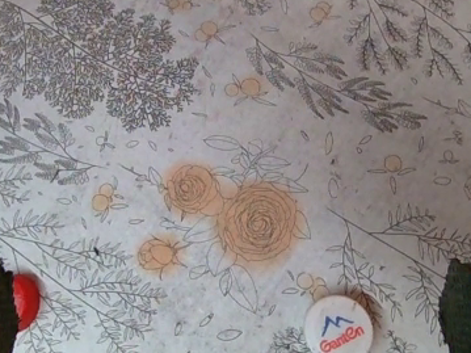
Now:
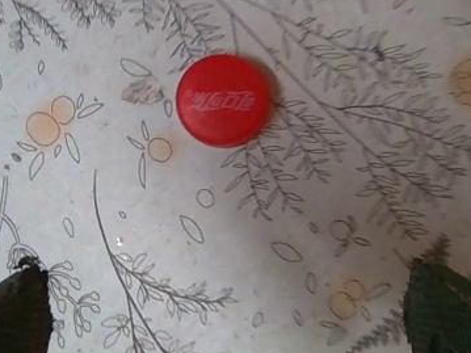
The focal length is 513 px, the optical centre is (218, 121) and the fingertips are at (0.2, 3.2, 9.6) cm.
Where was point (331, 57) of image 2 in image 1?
[70, 260]
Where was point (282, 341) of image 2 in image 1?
out of view
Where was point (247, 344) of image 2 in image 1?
out of view
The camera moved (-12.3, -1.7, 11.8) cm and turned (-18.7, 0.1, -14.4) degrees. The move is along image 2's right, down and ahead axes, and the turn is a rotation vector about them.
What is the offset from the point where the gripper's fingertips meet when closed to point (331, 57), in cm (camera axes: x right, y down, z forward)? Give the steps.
Match in image 1: (70, 260)
Lens distortion: small
With the camera's turn undone = (70, 260) rotated by (18.7, -0.1, 14.4) degrees = (64, 51)
Disparity in x = 64 - 331 = -267 px
Pixels from centre = 64 - 218 = -154 px
Depth = (focal length × move right - pixels from centre × move ahead) / disparity = (513 × (-12.3) - (-154) × 11.8) / (-267) = (-6309.9 - (-1817.2)) / (-267) = -4492.7 / (-267) = 16.8 cm
Right of the camera = (x - centre x) × depth / focal length = (331 - 218) × 16.8 / 513 = 3.7 cm
Down from the camera = (y - centre y) × depth / focal length = (57 - 121) × 16.8 / 513 = -2.1 cm
From the fingertips = (right, down, depth) - fingertips = (3.7, -2.1, 16.8) - (0.2, 3.2, 9.6) = (3.5, -5.3, 7.2) cm
Between the fingers? no
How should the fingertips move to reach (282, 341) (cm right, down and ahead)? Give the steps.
Match in image 1: out of view, so can't triangulate
Estimated depth ≈ 16.6 cm
Right of the camera = (x - centre x) × depth / focal length = (282 - 218) × 16.6 / 513 = 2.1 cm
Down from the camera = (y - centre y) × depth / focal length = (341 - 121) × 16.6 / 513 = 7.1 cm
From the fingertips = (right, down, depth) - fingertips = (2.1, 7.1, 16.6) - (0.2, 3.2, 9.6) = (1.9, 3.9, 7.0) cm
Between the fingers? no
